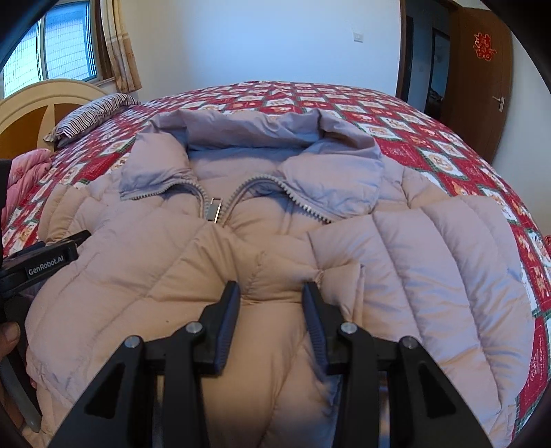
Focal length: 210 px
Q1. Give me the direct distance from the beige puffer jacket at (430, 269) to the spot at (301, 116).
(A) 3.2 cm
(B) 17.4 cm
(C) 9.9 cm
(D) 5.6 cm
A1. B

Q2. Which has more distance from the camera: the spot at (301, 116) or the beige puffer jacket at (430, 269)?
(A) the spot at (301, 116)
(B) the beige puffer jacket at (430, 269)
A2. A

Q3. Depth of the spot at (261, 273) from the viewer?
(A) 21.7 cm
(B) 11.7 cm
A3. B

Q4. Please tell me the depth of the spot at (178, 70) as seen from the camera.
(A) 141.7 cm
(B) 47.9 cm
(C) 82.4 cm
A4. A

